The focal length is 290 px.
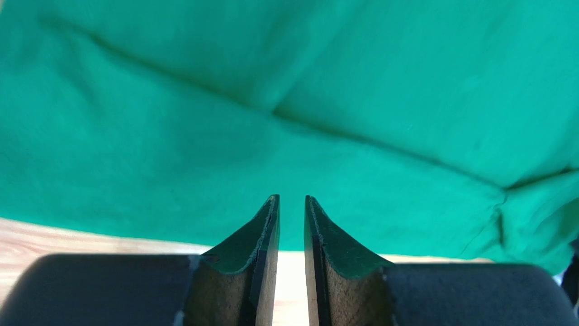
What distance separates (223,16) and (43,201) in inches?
5.58

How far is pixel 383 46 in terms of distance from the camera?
0.199 m

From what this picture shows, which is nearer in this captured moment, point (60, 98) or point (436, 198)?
point (60, 98)

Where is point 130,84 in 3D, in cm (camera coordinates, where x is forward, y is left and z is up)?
(15.3, 8.6, 4.3)

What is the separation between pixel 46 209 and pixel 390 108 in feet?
0.755

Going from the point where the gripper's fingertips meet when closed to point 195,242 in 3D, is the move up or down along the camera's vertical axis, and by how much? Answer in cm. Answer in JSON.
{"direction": "down", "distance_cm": 3.5}

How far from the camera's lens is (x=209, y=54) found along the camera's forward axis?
162mm

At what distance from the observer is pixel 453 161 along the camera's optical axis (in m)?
0.275

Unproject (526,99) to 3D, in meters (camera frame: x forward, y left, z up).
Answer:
(0.279, -0.223, 0.064)

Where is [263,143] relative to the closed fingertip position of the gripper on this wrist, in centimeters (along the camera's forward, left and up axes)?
(4.5, 1.9, 3.4)

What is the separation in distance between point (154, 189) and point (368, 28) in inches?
6.67

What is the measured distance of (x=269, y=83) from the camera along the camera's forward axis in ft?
0.591

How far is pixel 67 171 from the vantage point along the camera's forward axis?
0.520 feet

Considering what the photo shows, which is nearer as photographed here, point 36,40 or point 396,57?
point 36,40

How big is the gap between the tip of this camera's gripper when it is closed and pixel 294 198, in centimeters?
7.4

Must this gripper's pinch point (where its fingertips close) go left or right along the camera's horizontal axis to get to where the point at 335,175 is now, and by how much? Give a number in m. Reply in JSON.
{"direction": "right", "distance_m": 0.033}

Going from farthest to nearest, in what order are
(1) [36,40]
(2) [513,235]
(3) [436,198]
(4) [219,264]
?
1. (2) [513,235]
2. (3) [436,198]
3. (1) [36,40]
4. (4) [219,264]

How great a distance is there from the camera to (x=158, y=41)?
0.151m

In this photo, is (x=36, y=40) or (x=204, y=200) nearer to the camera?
(x=36, y=40)

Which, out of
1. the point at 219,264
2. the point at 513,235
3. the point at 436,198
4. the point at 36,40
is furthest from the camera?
the point at 513,235

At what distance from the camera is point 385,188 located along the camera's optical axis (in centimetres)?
25.4

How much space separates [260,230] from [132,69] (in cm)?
11.5

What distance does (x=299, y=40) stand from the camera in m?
0.176

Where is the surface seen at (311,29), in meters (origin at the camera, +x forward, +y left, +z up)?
(0.176, -0.011, 0.082)

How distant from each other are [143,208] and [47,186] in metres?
0.049

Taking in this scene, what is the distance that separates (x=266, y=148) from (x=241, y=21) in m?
0.077

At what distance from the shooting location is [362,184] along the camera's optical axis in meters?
0.242
